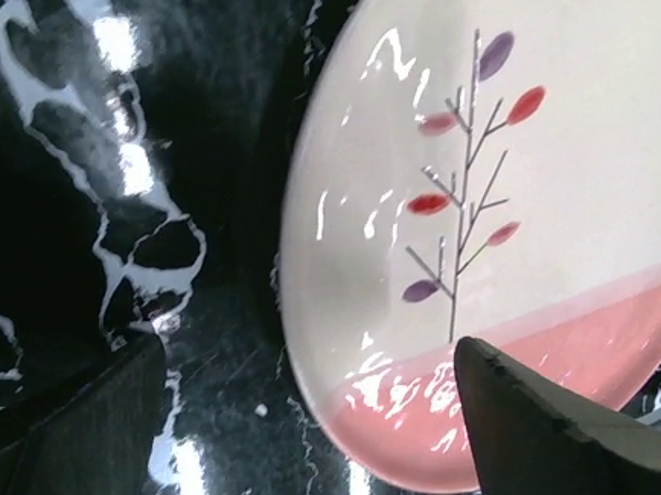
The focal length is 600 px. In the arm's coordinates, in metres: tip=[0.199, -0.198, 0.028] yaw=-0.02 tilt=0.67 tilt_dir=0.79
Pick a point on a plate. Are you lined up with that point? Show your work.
Plate: pixel (532, 168)
Going straight down, the gripper lands at: (296, 339)
Gap right in the image ~ 0.082 m
Gap up in the image ~ 0.037 m
Image right, in the arm's axes = (cos(yaw), sin(yaw)) = (cos(-0.02), sin(-0.02)) = (1.000, -0.020)
Image up, in the arm's axes = (-sin(yaw), cos(yaw)) = (0.020, 1.000)
Move = gap right * image right + gap up * image up = 0.082 * (1.000, -0.020) + 0.037 * (0.020, 1.000) = (0.083, 0.035) m
New position = tip + move = (0.199, -0.198) + (0.083, 0.035) = (0.282, -0.163) m
Distance to move = sqrt(0.083**2 + 0.035**2) = 0.090 m
Lined up (within 0.02 m)? 0.090 >= 0.02, so no
